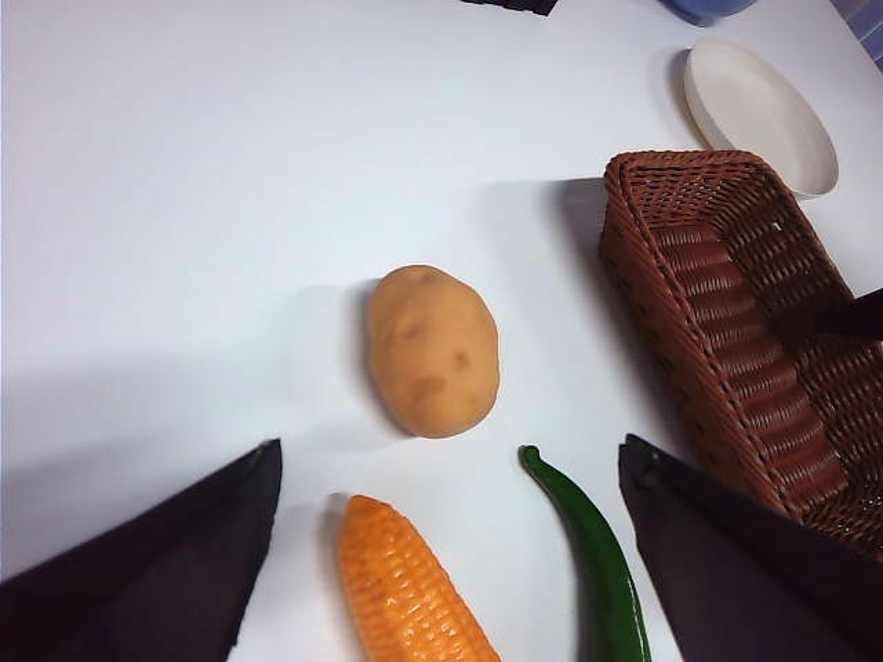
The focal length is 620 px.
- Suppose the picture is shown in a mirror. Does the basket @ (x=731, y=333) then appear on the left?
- yes
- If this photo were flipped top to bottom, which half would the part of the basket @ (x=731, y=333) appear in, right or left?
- right
